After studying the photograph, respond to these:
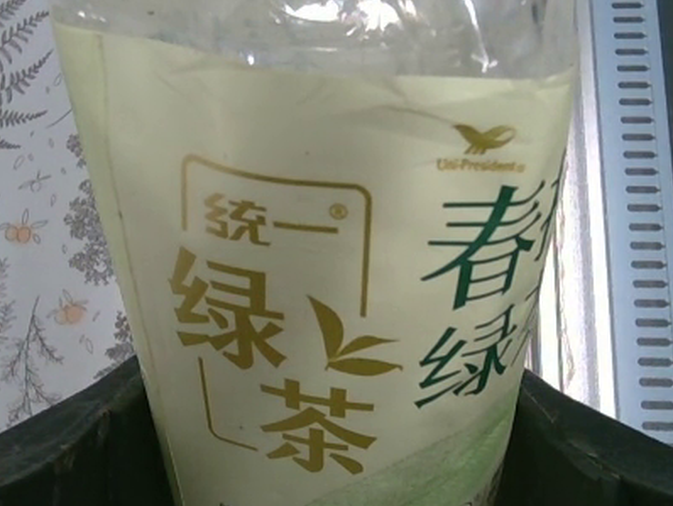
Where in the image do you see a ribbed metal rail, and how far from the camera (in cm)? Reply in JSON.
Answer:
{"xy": [629, 115], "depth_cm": 40.0}

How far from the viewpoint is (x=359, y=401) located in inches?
3.08

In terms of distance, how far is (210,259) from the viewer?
72 millimetres

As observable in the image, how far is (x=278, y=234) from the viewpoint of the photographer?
0.068 m

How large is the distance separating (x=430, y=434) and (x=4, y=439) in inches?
2.30

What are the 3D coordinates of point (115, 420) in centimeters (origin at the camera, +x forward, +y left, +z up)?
(9.8, 3.3, -2.5)

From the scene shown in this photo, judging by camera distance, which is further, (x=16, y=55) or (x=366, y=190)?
(x=16, y=55)

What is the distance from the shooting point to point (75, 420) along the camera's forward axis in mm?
95

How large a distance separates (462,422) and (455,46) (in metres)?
0.047

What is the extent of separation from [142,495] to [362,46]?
0.084 metres

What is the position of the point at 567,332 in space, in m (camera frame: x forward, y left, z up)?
(0.371, -0.129, -0.044)

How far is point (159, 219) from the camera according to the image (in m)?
0.072

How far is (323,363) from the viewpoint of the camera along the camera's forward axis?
2.97 inches

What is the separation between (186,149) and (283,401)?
33 millimetres

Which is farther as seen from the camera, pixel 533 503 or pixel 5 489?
pixel 533 503

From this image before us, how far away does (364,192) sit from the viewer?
64 millimetres

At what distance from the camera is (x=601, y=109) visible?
1.319ft

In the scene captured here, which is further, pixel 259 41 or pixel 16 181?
pixel 16 181
